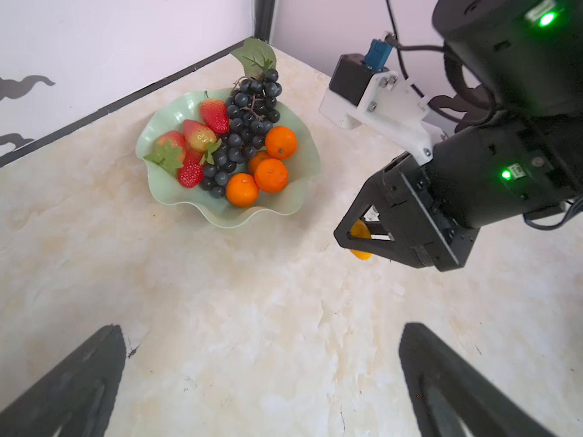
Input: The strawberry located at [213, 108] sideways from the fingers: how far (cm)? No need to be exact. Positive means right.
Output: -6
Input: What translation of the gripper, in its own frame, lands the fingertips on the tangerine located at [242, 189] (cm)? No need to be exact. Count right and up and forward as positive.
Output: -2, -9, 26
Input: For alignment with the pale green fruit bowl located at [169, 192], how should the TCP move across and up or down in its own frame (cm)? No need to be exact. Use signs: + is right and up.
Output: -10, -8
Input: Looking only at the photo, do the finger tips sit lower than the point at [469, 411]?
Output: no
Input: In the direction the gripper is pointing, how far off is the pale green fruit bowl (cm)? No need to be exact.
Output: 24
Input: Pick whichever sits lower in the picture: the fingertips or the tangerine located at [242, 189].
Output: the fingertips
